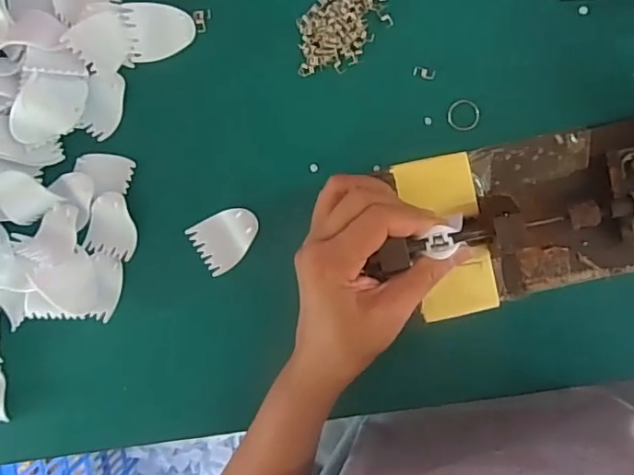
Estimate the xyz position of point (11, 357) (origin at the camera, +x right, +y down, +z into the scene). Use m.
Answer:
(-0.227, 0.088, 0.424)

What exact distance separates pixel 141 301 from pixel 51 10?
0.724 feet

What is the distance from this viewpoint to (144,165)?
404 mm

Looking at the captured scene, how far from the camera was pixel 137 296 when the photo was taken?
0.413 metres

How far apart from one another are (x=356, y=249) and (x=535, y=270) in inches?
5.28

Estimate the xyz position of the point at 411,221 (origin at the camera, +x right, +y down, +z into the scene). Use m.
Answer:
(0.055, -0.010, 0.322)

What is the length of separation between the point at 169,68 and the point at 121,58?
0.110 ft

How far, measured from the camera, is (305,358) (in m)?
0.350

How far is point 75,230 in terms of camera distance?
39.8 cm

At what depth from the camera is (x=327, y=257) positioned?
322 mm

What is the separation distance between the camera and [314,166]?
0.388 metres

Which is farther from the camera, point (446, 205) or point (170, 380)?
point (170, 380)

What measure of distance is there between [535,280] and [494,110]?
0.117m

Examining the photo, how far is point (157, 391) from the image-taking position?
424 millimetres

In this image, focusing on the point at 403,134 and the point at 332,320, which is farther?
the point at 403,134

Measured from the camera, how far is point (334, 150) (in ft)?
1.268

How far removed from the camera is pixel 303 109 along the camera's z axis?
0.386 metres

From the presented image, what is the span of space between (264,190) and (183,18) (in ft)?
0.435

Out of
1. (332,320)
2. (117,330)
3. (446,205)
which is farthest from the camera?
(117,330)

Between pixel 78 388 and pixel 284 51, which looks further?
pixel 78 388

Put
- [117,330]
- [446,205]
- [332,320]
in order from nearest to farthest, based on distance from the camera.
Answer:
[332,320] → [446,205] → [117,330]

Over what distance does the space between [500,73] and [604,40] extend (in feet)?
0.230

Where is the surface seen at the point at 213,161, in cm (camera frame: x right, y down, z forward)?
(-7.5, -5.6, 40.3)
